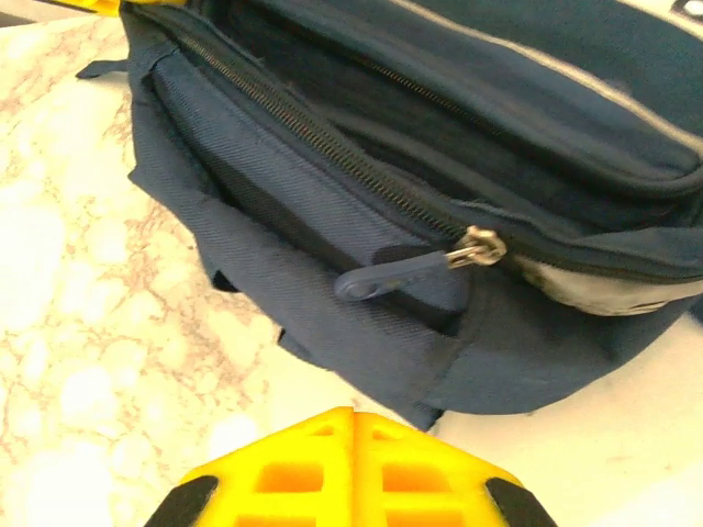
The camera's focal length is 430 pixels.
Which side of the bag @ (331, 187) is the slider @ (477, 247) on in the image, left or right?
right
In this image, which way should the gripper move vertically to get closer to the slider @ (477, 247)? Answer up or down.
up
